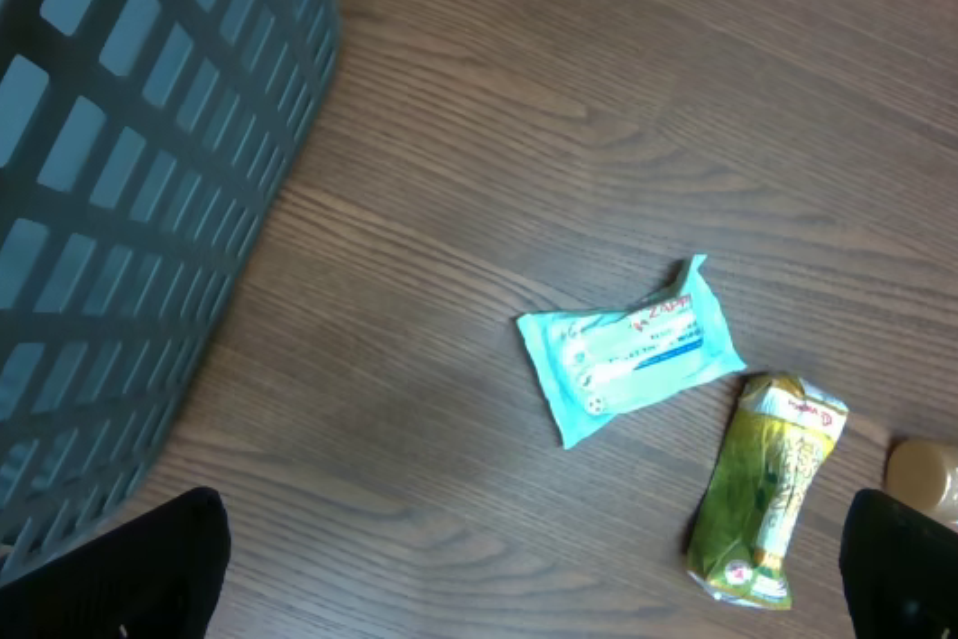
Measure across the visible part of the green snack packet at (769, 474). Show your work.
Physical span ≈ 13.6 cm
Edge pixels: (732, 601), (798, 378)
Span in the image = √((798 - 732)² + (601 - 378)²) = 233 px
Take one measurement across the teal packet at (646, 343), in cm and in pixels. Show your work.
Physical span ≈ 12.3 cm
Edge pixels: (541, 383), (722, 315)
Span in the image = √((722 - 541)² + (383 - 315)²) = 193 px
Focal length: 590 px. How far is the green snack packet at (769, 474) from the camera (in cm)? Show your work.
Depth = focal length · physical span / span in the image = 590 · 13.6 / 233 = 34.4 cm
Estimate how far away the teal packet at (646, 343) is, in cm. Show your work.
Depth = focal length · physical span / span in the image = 590 · 12.3 / 193 = 37.6 cm
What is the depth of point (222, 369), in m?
0.357
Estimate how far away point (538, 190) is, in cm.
38.1
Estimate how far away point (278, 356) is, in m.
0.361
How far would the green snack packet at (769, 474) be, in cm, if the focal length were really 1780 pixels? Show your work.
Depth = focal length · physical span / span in the image = 1780 · 13.6 / 233 = 103.9 cm
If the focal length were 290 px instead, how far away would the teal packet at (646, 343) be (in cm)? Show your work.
Depth = focal length · physical span / span in the image = 290 · 12.3 / 193 = 18.5 cm
